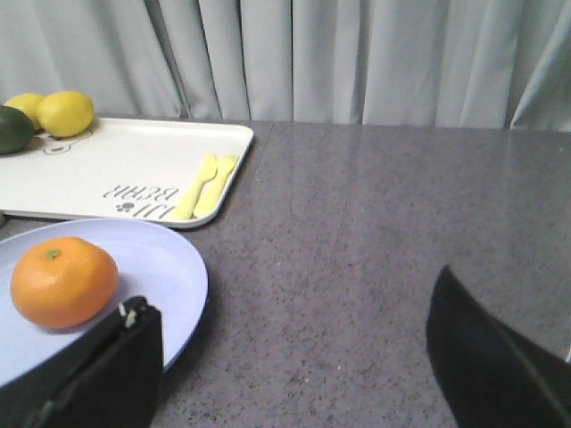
If this photo were mirrored horizontally, on which side of the gripper would the orange located at (x=66, y=276) appear, right or left?
=> Right.
Cropping away the half of the image with the orange located at (x=66, y=276), which half would be kept, left or right?
=> Right.
